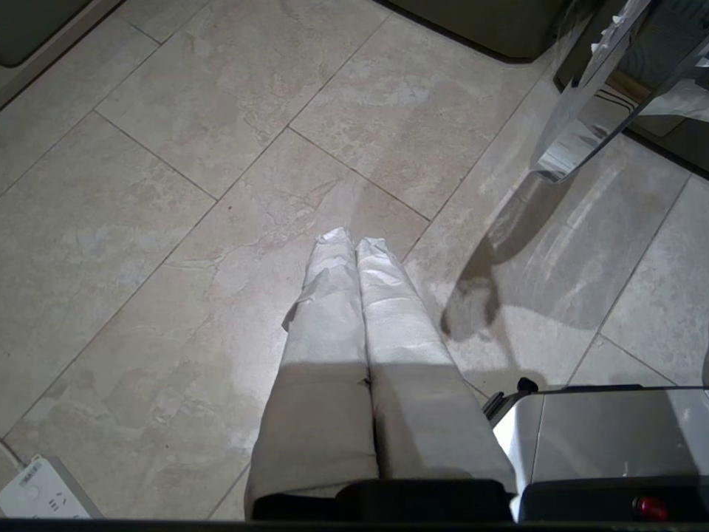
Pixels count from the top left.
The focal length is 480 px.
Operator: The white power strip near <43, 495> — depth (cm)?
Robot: About 67.2 centimeters.
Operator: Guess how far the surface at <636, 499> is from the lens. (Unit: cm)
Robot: The surface at <636, 499> sits about 52.3 centimeters away.
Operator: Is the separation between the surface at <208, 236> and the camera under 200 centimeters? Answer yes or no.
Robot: Yes
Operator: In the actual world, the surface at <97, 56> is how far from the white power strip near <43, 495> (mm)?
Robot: Approximately 838 millimeters.
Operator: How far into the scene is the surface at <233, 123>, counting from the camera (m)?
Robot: I'd say 0.924 meters.
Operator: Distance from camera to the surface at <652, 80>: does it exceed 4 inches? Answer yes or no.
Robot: Yes
